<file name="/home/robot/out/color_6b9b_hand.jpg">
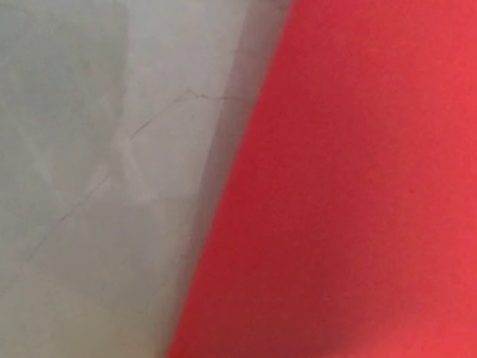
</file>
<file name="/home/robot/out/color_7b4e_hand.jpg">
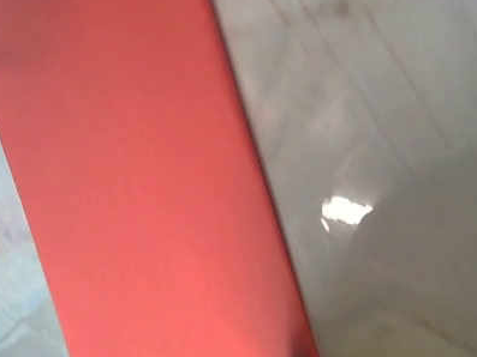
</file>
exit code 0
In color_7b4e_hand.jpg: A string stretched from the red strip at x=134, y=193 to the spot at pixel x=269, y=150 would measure 42 millimeters.
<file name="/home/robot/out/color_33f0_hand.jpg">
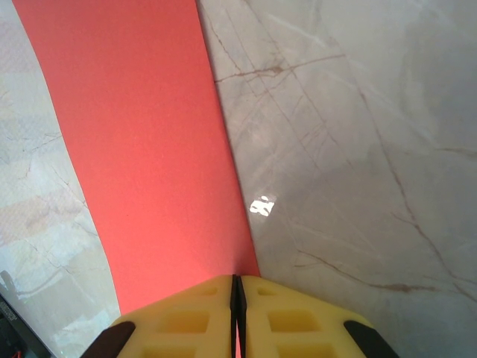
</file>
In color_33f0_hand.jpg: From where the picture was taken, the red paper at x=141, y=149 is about 99 millimeters away.
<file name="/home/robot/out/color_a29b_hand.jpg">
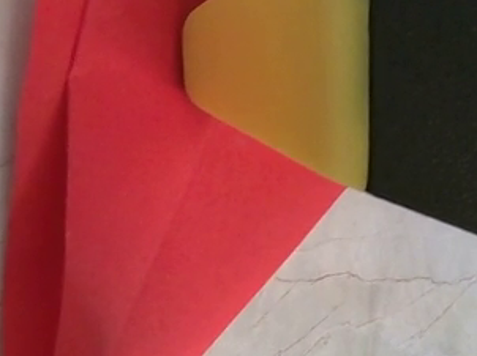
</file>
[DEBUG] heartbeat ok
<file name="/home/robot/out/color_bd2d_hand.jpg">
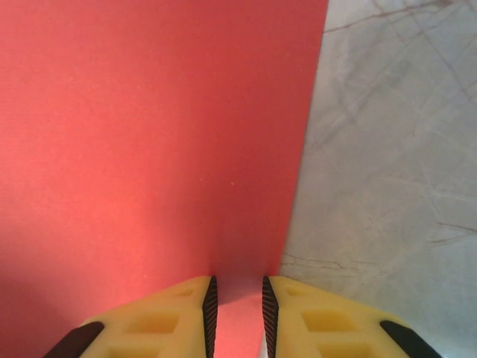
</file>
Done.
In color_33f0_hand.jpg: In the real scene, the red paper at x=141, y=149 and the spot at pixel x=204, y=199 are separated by 30 millimeters, point to point.
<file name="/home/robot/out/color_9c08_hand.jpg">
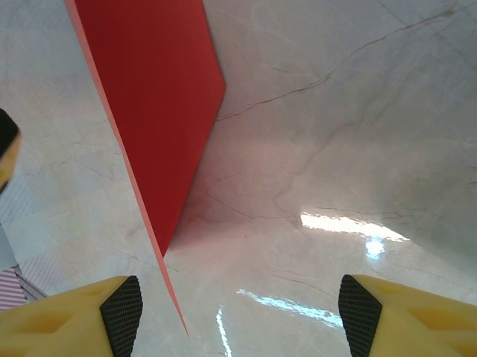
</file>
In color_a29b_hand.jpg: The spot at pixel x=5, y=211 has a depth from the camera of 89 millimeters.
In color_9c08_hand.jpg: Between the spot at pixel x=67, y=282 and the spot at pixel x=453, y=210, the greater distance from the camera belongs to the spot at pixel x=67, y=282.
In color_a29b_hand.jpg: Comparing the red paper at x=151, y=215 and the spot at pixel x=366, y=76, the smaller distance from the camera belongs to the spot at pixel x=366, y=76.
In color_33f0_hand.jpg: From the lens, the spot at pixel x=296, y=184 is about 69 millimeters away.
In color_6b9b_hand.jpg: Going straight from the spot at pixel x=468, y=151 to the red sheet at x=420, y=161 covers 12 millimeters.
